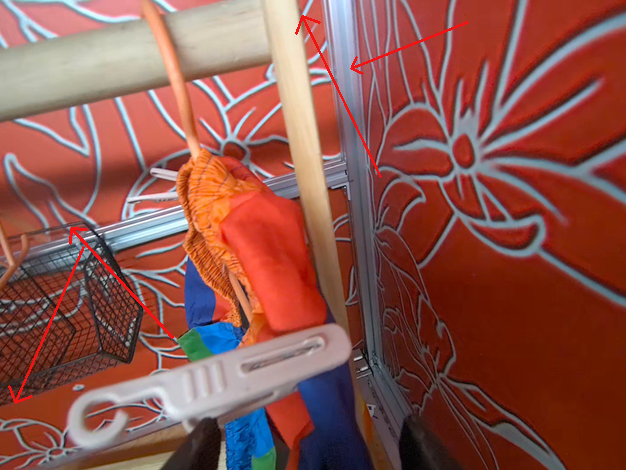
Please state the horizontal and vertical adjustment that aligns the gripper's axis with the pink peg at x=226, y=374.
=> Left 0.9 inches and up 1.0 inches
